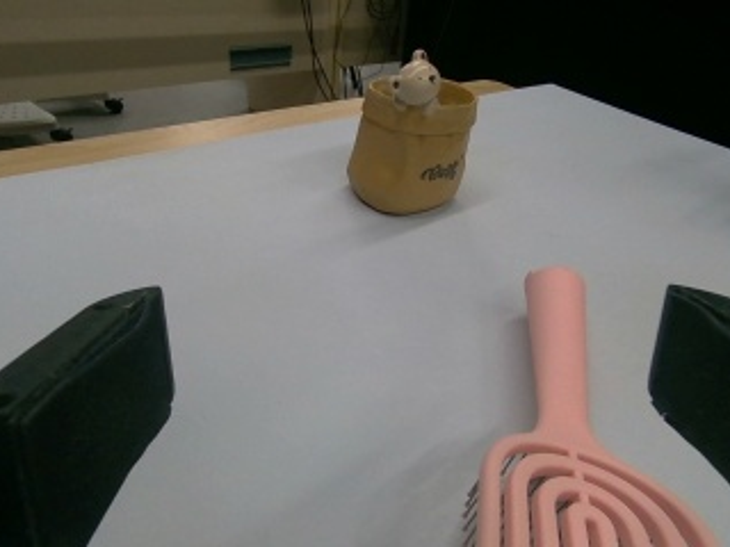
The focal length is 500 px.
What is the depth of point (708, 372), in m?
0.077
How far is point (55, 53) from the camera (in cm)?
121.3
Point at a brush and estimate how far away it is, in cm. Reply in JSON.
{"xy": [557, 495], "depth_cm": 15.8}
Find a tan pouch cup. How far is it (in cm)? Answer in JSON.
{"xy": [407, 165], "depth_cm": 32.7}
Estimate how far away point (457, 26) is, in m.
1.271
